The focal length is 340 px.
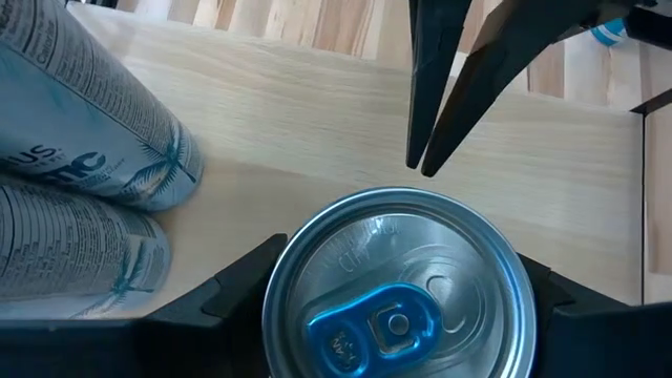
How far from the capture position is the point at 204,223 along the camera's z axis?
0.206 m

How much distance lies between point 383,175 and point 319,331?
0.158 m

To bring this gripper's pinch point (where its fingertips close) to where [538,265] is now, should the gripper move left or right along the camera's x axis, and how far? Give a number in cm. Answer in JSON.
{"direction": "right", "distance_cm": 3.7}

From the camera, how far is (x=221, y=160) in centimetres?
21.5

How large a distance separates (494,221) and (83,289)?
0.691 feet

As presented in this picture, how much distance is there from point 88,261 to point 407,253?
0.124 metres

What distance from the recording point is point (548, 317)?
2.46 inches

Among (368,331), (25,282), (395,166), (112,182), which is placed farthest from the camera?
(395,166)

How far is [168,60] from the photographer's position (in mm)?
231

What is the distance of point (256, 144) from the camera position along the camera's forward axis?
0.716 feet

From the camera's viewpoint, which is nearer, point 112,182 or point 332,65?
point 112,182

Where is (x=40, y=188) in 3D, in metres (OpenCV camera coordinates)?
(-0.102, -0.001, 0.115)

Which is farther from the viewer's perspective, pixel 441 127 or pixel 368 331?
pixel 441 127

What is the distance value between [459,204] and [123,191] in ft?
0.488

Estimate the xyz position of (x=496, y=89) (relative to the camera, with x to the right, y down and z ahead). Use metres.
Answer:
(0.055, -0.036, 0.118)

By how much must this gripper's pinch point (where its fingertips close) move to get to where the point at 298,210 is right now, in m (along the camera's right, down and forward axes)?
(-0.034, -0.008, 0.100)

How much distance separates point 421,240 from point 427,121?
0.229ft

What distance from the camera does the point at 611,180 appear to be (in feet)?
0.705

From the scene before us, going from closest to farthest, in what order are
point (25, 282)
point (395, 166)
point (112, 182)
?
1. point (25, 282)
2. point (112, 182)
3. point (395, 166)

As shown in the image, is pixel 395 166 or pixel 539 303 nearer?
pixel 539 303

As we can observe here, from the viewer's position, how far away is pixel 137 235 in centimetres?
16.3

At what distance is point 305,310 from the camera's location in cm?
6.7

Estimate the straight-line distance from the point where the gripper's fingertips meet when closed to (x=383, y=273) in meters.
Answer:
0.042

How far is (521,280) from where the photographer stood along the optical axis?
0.216ft

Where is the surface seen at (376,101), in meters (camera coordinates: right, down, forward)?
(0.025, -0.060, 0.226)

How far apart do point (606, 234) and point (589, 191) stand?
2.8 cm

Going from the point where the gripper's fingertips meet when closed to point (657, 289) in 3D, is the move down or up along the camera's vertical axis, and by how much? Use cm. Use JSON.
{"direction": "down", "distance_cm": 3.5}
